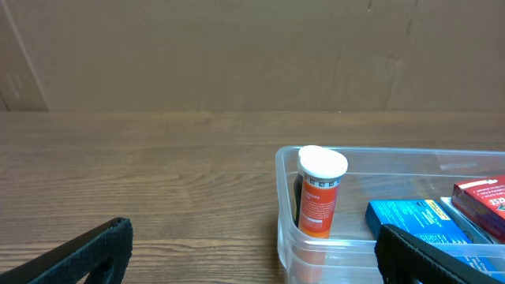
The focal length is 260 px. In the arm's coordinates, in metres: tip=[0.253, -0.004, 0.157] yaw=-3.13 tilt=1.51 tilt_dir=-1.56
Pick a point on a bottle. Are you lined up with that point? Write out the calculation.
Bottle: at (319, 207)
Going straight down, the gripper lands: below the picture
Error right in the picture ~ 0.050 m
Error up in the picture ~ 0.073 m
Picture right, in the arm's axes = (cos(yaw), sin(yaw)) = (cos(-3.13), sin(-3.13)) = (-1.000, -0.012)
Picture up, in the arm's axes = (-sin(yaw), cos(yaw)) = (0.012, -1.000)
Move = error right * picture right + error up * picture up = 0.050 * (-1.000, -0.012) + 0.073 * (0.012, -1.000) = (-0.049, -0.074) m
New position = tip + move = (0.253, -0.004) + (-0.049, -0.074) = (0.204, -0.078) m
Length of the move = sqrt((-0.049)**2 + (-0.074)**2) = 0.089 m
Lined up (within 0.02 m)? 0.089 >= 0.02, so no
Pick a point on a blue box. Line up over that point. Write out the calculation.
Blue box: at (417, 221)
Going straight down, the gripper lands: below the picture
Error right in the picture ~ 0.186 m
Error up in the picture ~ 0.136 m
Picture right, in the arm's axes = (cos(yaw), sin(yaw)) = (cos(-3.13), sin(-3.13)) = (-1.000, -0.012)
Picture up, in the arm's axes = (-sin(yaw), cos(yaw)) = (0.012, -1.000)
Move = error right * picture right + error up * picture up = 0.186 * (-1.000, -0.012) + 0.136 * (0.012, -1.000) = (-0.184, -0.138) m
New position = tip + move = (0.253, -0.004) + (-0.184, -0.138) = (0.069, -0.142) m
Length of the move = sqrt((-0.184)**2 + (-0.138)**2) = 0.230 m
Lined up to begin with (within 0.02 m)? 0.230 >= 0.02, so no
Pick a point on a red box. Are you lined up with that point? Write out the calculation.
Red box: at (482, 196)
Going straight down, the gripper lands: below the picture
Error right in the picture ~ 0.243 m
Error up in the picture ~ 0.138 m
Picture right, in the arm's axes = (cos(yaw), sin(yaw)) = (cos(-3.13), sin(-3.13)) = (-1.000, -0.012)
Picture up, in the arm's axes = (-sin(yaw), cos(yaw)) = (0.012, -1.000)
Move = error right * picture right + error up * picture up = 0.243 * (-1.000, -0.012) + 0.138 * (0.012, -1.000) = (-0.241, -0.141) m
New position = tip + move = (0.253, -0.004) + (-0.241, -0.141) = (0.012, -0.145) m
Length of the move = sqrt((-0.241)**2 + (-0.141)**2) = 0.279 m
Lined up (within 0.02 m)? 0.279 >= 0.02, so no
